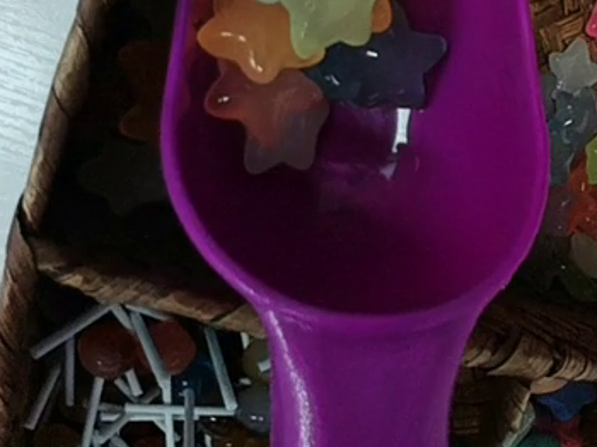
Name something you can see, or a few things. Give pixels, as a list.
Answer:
- scoop (362, 222)

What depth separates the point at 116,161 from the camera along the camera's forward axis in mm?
130

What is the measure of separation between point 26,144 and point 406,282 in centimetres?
12.1

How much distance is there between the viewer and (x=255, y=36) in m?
0.091

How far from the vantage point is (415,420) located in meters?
0.066

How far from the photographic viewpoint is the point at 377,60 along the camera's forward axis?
98mm

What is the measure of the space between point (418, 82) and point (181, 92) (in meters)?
0.042

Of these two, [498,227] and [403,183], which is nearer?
[498,227]

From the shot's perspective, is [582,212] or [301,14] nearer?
[301,14]

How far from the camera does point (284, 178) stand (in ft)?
0.325

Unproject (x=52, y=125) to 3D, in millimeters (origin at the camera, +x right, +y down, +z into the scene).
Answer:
(-39, -15, 85)

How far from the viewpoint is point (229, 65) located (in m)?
0.093

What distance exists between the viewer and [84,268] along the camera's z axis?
0.290ft

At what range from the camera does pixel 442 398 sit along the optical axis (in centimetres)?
6.7

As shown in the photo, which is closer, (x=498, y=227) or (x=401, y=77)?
(x=498, y=227)

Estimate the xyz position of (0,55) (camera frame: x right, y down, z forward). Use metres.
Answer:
(-0.083, -0.044, 0.143)
